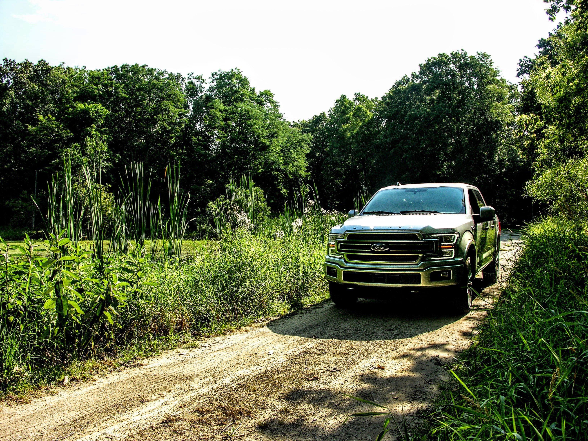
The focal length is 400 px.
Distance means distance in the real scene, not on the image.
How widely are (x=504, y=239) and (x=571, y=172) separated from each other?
5.72m

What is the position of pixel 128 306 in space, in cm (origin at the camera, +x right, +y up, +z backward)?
(-198, -103, -474)

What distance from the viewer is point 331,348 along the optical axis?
15.6 feet

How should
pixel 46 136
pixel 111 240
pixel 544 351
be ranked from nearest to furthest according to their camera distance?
pixel 544 351 < pixel 111 240 < pixel 46 136

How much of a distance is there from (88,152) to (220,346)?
1390 inches

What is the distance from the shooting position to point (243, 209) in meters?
8.30

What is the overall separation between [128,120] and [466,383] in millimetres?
46479

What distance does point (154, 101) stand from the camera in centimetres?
4453

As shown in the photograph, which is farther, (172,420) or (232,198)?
(232,198)

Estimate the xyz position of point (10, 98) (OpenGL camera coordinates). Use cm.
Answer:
(-3220, 1382, -4519)

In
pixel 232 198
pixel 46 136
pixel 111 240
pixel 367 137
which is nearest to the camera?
pixel 111 240

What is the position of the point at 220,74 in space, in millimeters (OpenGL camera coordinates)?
(-8543, 16970, -46125)

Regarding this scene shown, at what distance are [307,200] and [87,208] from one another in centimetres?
602

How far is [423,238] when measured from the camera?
5.69 m

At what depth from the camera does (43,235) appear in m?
5.09

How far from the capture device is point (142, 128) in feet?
144

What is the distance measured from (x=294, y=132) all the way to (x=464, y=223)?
43049mm

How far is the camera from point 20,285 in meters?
4.10

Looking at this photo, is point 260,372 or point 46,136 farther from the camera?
point 46,136

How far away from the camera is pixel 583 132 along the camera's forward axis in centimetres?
1456

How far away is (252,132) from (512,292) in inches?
1563

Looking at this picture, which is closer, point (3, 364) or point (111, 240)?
point (3, 364)

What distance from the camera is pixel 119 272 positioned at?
4844mm
